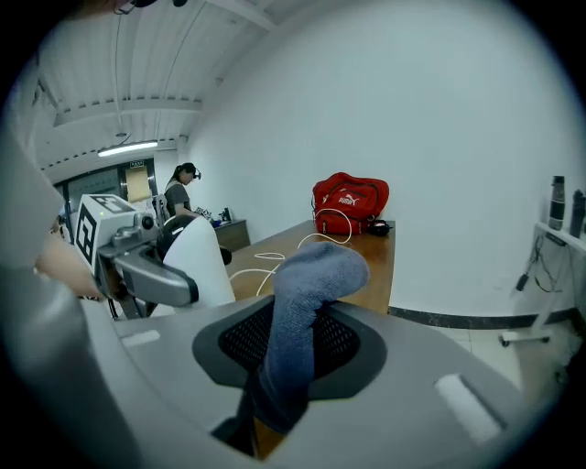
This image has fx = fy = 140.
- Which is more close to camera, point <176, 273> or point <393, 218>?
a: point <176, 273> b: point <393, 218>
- a
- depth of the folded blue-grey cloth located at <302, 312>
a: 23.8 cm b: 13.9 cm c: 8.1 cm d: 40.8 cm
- c
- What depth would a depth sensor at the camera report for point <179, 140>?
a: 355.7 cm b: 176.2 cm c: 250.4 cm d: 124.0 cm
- c
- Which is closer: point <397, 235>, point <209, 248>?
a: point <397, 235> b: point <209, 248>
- b
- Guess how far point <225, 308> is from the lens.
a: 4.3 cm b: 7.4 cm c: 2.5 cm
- b
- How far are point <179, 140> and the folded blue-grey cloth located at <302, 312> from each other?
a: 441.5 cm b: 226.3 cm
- a
